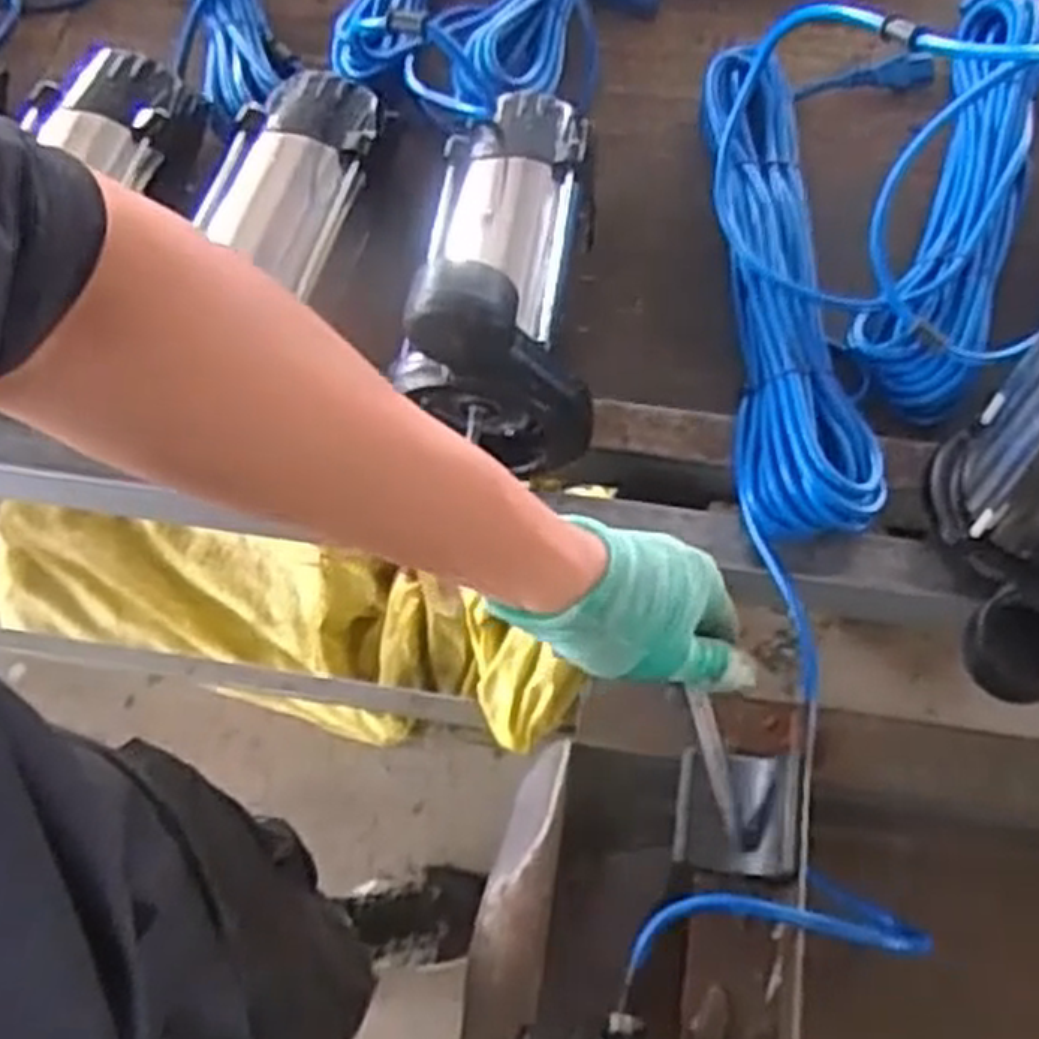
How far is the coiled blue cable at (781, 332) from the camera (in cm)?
70.3
